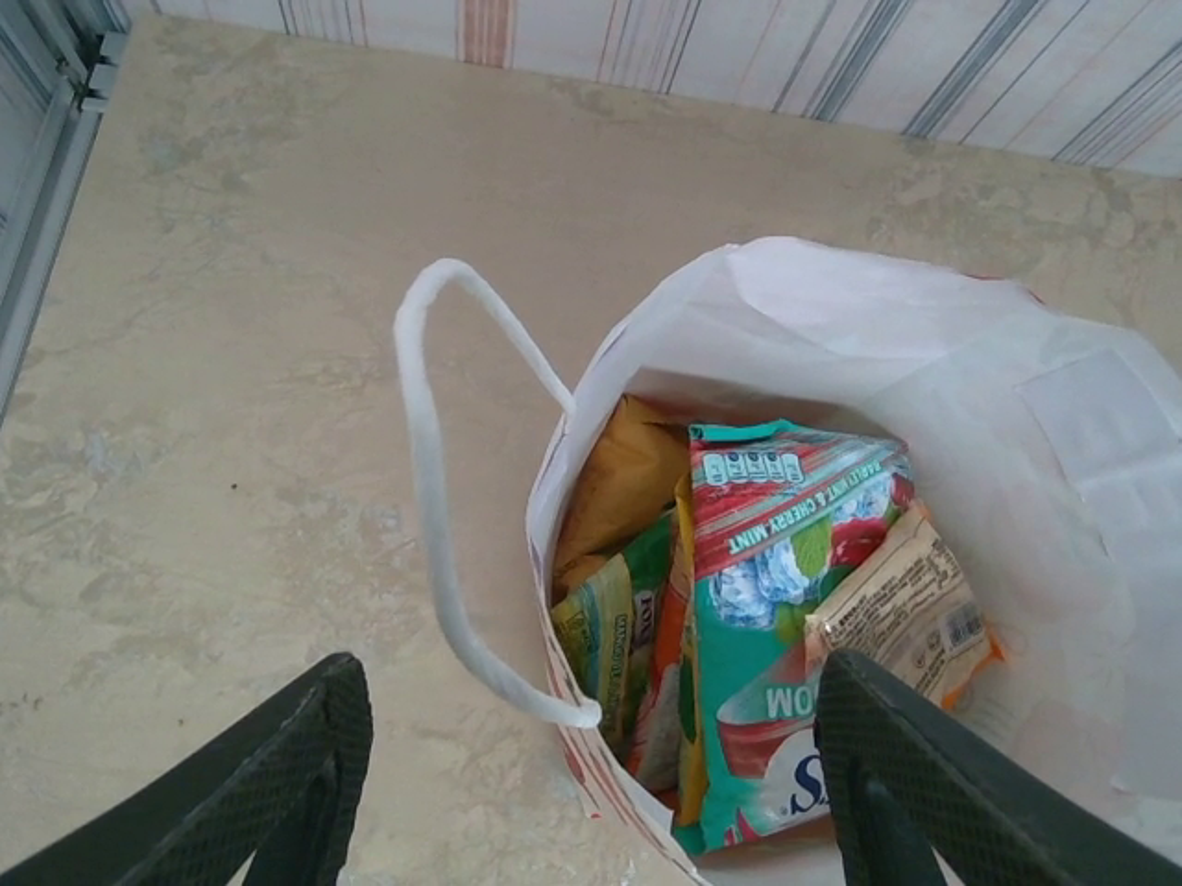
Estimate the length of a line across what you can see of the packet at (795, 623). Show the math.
Real size ≈ 14.3 cm
Endpoints: (787, 828), (803, 429)
Size in pixels = sqrt((803 - 787)^2 + (828 - 429)^2) = 399 px
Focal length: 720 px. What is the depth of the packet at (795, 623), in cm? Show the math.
Depth = focal length * real size / size in pixels = 720 * 14.3 / 399 = 25.8 cm
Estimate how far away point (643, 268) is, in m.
0.503
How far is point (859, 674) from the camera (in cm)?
8.1
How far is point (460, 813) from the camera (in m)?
0.379
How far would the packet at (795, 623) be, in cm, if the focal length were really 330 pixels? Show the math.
Depth = focal length * real size / size in pixels = 330 * 14.3 / 399 = 11.8 cm
